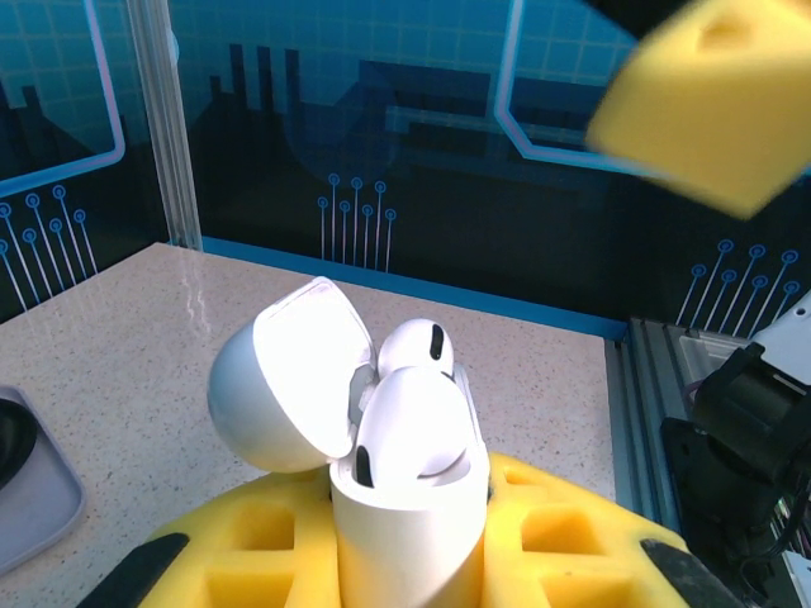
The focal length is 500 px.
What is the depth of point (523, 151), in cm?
63.7
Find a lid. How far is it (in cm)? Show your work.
Location: (285, 380)
Opposite edges: (255, 318), (338, 458)
Size in the image = √((338 − 255)² + (458 − 318)²) = 163 px
Physical size ≈ 2.0 cm
Depth = focal length × physical size / size in the image = 500 × 2.0 / 163 = 6.1 cm
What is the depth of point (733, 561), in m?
0.370
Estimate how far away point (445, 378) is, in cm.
6.9
